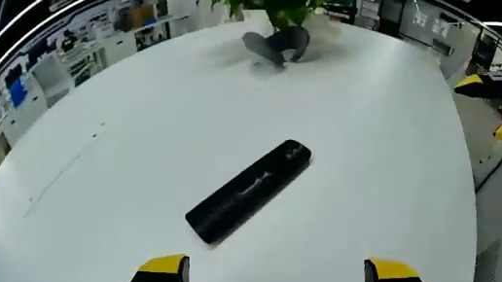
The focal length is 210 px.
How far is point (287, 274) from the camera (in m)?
0.15
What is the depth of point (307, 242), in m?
0.17
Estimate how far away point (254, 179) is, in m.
0.20
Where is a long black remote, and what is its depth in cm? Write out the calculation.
Pixel: (253, 188)
Edges: (239, 174), (263, 203)
Size in the image = √((263 - 239)² + (203 - 174)²) = 38 px
Physical size ≈ 3.8 cm
Depth = focal length × physical size / size in the image = 210 × 3.8 / 38 = 21.0 cm
